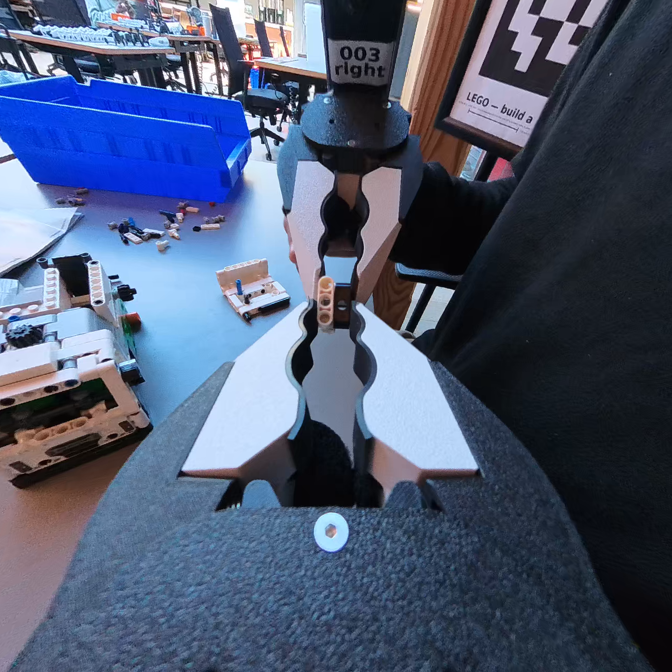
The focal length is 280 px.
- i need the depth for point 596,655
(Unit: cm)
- 3.8 centimeters, roughly.
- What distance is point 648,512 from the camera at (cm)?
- Roughly 12.6 centimeters.
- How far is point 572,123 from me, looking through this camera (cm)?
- Looks like 18.5 centimeters.
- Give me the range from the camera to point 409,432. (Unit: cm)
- Point 409,432 sits about 7.2 centimeters away.
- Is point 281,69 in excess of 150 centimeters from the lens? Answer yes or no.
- Yes
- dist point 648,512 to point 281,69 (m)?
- 3.008 meters
